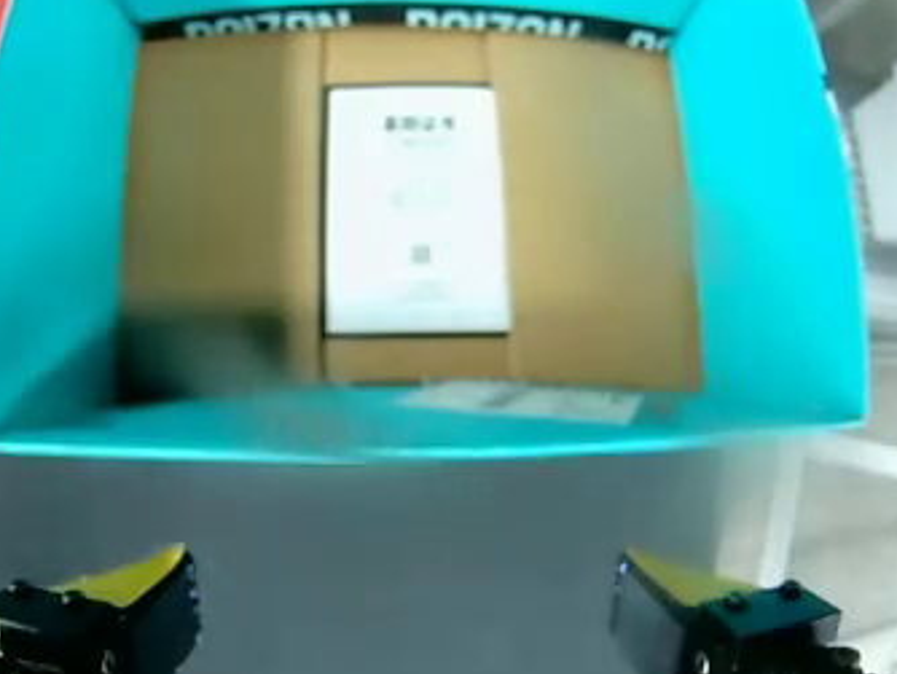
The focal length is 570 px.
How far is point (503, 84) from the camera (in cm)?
34.2
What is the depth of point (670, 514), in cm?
34.8
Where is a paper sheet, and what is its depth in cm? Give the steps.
Location: (414, 208)
Endpoints: (326, 210), (503, 210)
Size in the image = 503 - 326 = 177 px
True size ≈ 11.1 cm
Distance from the camera = focal length · true size / size in the image = 570 · 11.1 / 177 = 35.7 cm
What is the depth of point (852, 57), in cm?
33.0
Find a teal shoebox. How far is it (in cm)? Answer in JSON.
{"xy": [46, 208], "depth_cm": 24.9}
